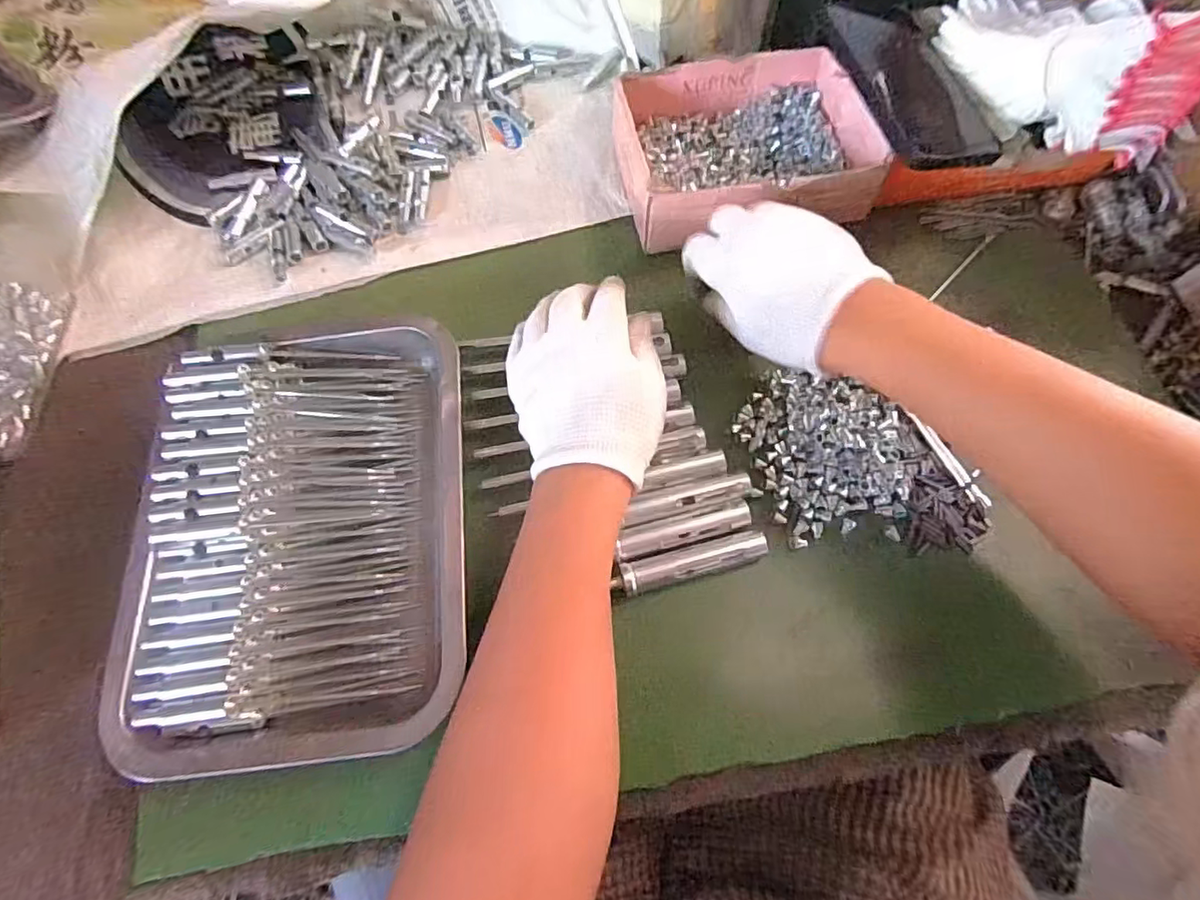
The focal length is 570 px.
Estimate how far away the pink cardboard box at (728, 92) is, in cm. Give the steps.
Opposite edges: (619, 175), (881, 131)
True size ≈ 20.3 cm
Size in the image = √((881 - 619)² + (175 - 131)²) = 266 px
Distance = focal length × true size / size in the image = 570 × 20.3 / 266 = 43.5 cm
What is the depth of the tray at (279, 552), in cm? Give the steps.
Opposite edges: (288, 334), (285, 766)
True size ≈ 25.9 cm
Size in the image = √((288 - 285)² + (766 - 334)²) = 432 px
Distance = focal length × true size / size in the image = 570 × 25.9 / 432 = 34.2 cm
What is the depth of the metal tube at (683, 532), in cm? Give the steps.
Opposite edges: (616, 550), (751, 513)
True size ≈ 8.5 cm
Size in the image = √((751 - 616)² + (550 - 513)²) = 140 px
Distance = focal length × true size / size in the image = 570 × 8.5 / 140 = 34.6 cm
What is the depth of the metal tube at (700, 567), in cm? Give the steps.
Opposite edges: (612, 585), (767, 542)
True size ≈ 9.5 cm
Size in the image = √((767 - 612)² + (585 - 542)²) = 161 px
Distance = focal length × true size / size in the image = 570 × 9.5 / 161 = 33.6 cm
